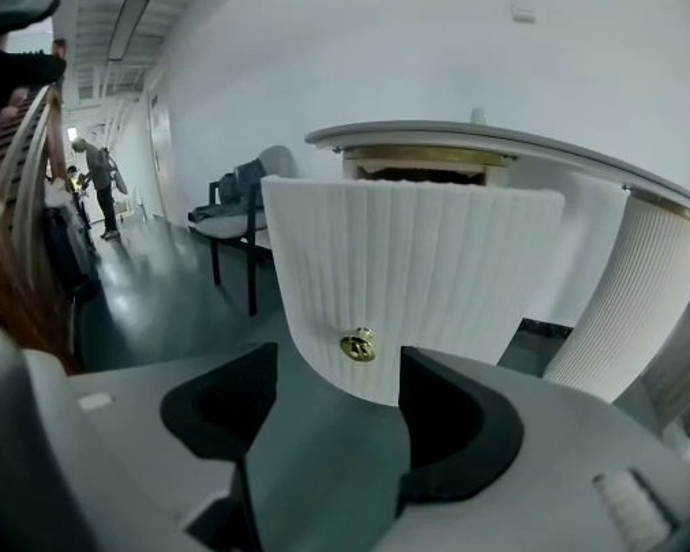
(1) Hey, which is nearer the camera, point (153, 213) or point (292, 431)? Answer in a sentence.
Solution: Between point (153, 213) and point (292, 431), the one closer to the camera is point (292, 431).
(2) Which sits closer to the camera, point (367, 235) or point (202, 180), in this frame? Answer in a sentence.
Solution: When point (367, 235) and point (202, 180) are compared by distance to the camera, the closer is point (367, 235).
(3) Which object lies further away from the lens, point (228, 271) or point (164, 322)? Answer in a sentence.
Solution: Of the two, point (228, 271) and point (164, 322), the farther is point (228, 271).
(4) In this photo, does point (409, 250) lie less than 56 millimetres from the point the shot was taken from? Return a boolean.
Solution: false
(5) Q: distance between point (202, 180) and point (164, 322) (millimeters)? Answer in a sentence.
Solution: The segment joining point (202, 180) and point (164, 322) has a length of 1347 millimetres.
